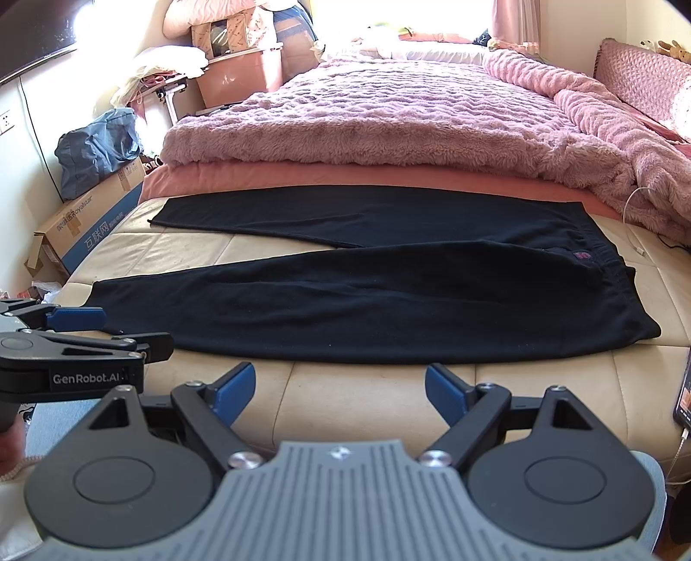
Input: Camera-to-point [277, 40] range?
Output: 178.5 centimeters.
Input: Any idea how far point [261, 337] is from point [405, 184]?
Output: 41.9 centimeters.
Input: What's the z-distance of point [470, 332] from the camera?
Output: 34.6 centimeters.
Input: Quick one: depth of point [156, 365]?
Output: 35.6 centimeters.
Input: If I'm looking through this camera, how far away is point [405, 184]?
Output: 61.0 centimeters.
